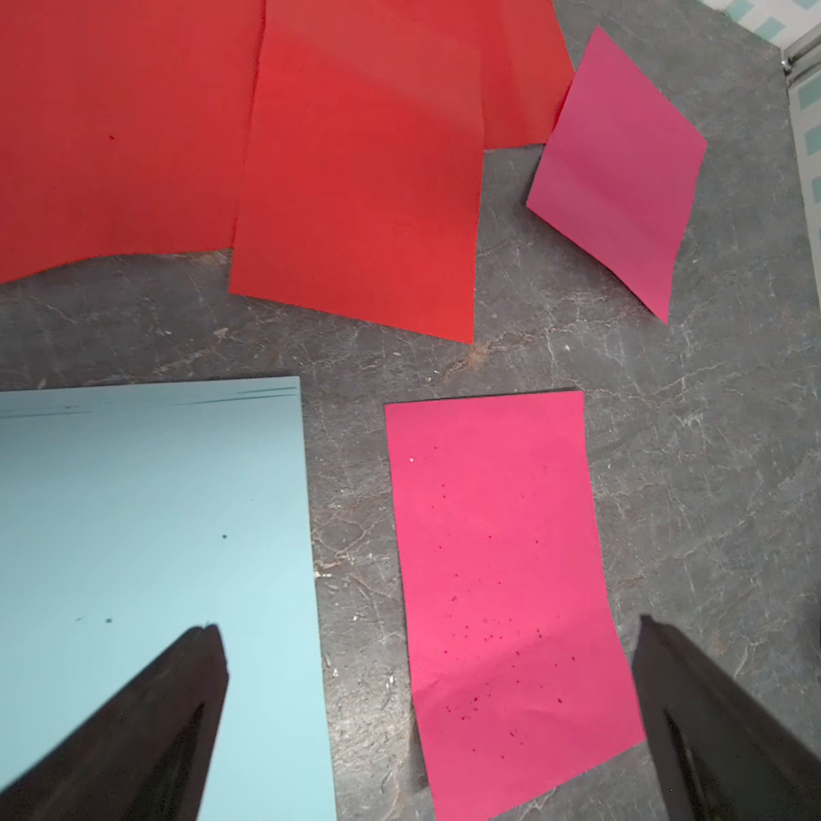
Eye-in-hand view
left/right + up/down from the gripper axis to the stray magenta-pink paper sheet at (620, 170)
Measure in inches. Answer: right 6.4 in; up 2.9 in
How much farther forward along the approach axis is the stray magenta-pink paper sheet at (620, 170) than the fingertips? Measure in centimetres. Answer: ~35.3 cm
